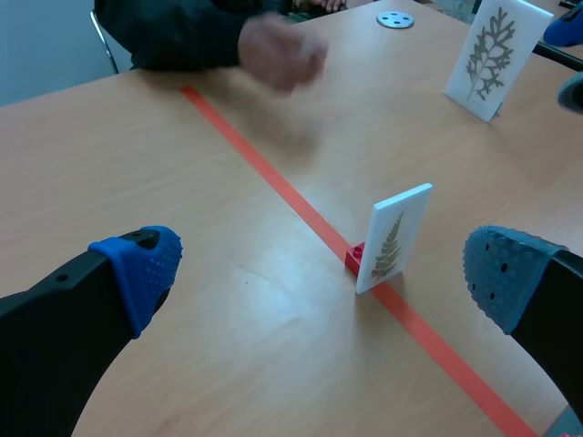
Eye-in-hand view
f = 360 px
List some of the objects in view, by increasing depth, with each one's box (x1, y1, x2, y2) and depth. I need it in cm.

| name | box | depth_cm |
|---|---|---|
| red tape strip | [181, 86, 537, 437] | 27.1 |
| white card with leaf | [356, 184, 433, 294] | 28.6 |
| red toy brick | [345, 242, 364, 276] | 33.6 |
| white card with leaf | [445, 0, 553, 121] | 44.8 |
| round metal disc | [377, 11, 414, 29] | 68.9 |

